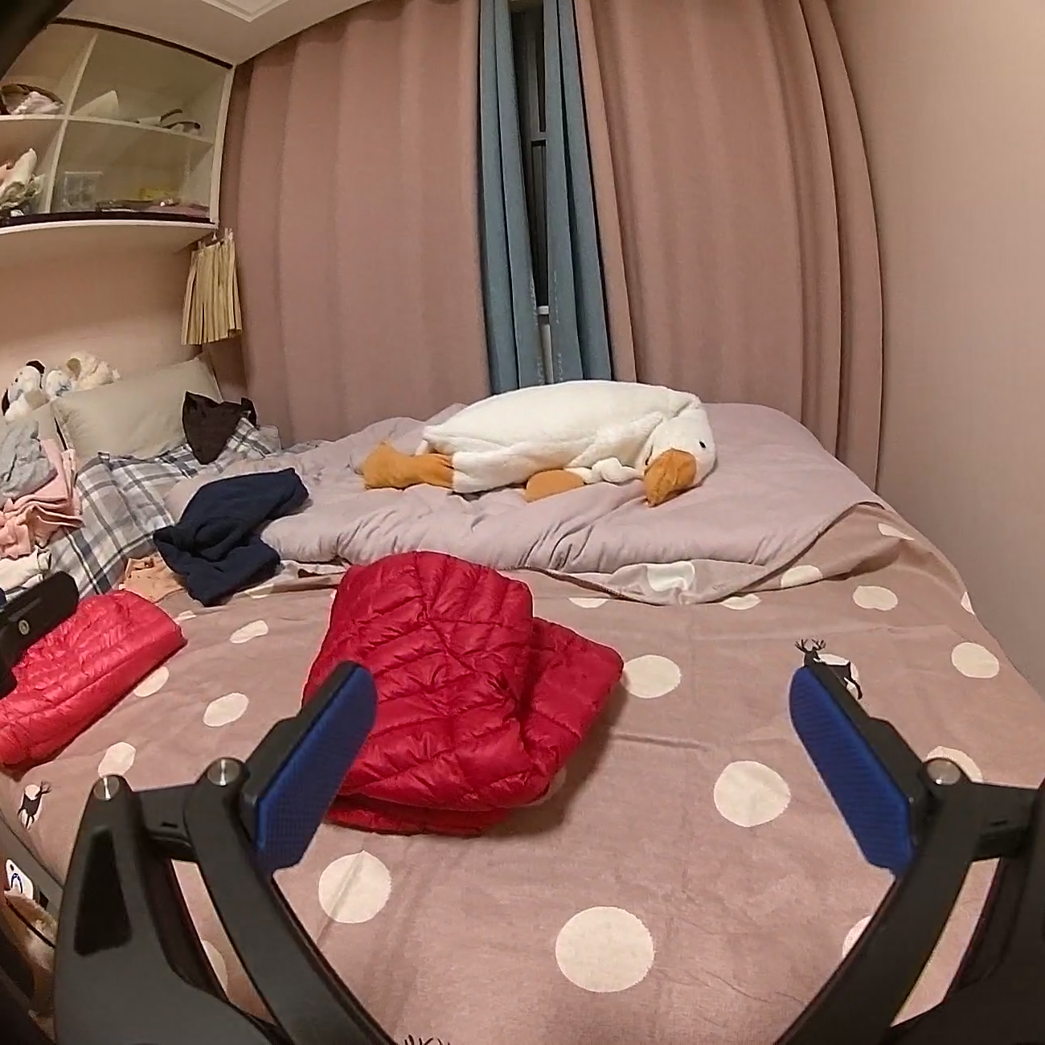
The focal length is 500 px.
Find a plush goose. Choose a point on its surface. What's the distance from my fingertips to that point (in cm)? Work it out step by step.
Where the fingertips would meet: at (591, 663), depth ~ 12.9 cm
Plush goose: at (562, 436), depth ~ 91.9 cm
Forward = object depth - fingertip depth = 91.9 - 12.9 = 79.0 cm
Right of the fingertips ~ -4.7 cm
Down from the fingertips ~ -20.5 cm
Straight-line distance = sqrt(forward**2 + right**2 + down**2) = sqrt(79.0**2 + (-4.7)**2 + (-20.5)**2) = 81.8 cm
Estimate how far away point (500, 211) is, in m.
1.31
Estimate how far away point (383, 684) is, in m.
0.38
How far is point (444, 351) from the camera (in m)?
1.52
